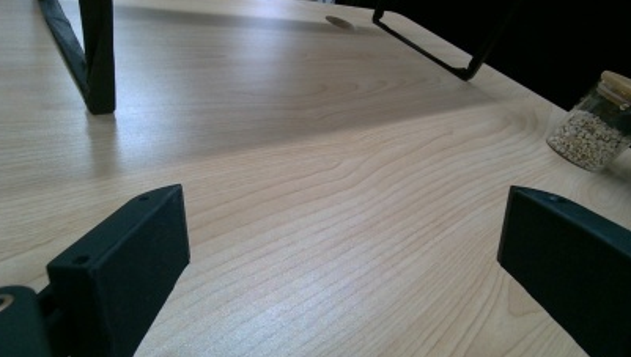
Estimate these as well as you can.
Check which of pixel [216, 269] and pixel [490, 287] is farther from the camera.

Pixel [490, 287] is further away.

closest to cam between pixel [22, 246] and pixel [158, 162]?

That would be pixel [22, 246].

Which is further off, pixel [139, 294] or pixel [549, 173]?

It's pixel [549, 173].

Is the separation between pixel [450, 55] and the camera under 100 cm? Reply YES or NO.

YES

